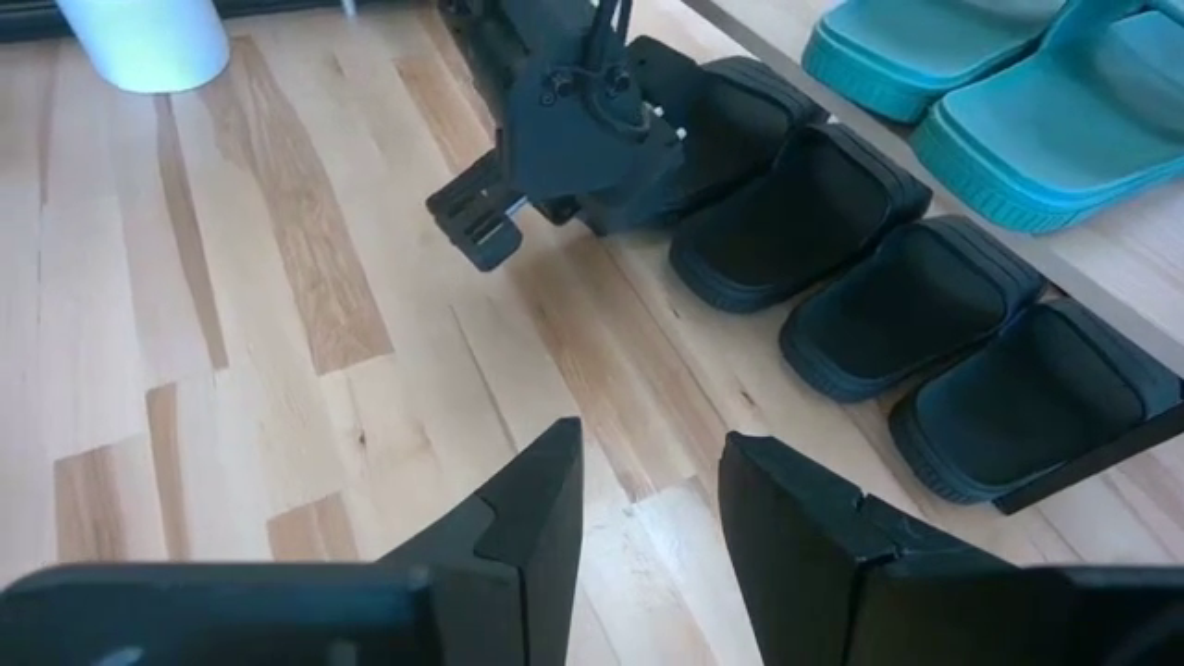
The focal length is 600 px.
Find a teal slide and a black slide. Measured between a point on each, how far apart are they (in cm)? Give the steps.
Teal slide: pixel (898, 52), depth ~ 28.5 cm
Black slide: pixel (938, 287), depth ~ 41.1 cm
Gap across the image ~ 13.7 cm
Depth gap = 41.1 - 28.5 = 12.6 cm
Straight-line distance = sqrt(gap across the image**2 + depth gap**2) = sqrt(13.7**2 + 12.6**2) = 18.6 cm
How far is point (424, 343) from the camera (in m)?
0.376
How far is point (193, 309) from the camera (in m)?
0.370
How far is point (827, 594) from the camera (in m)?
0.065
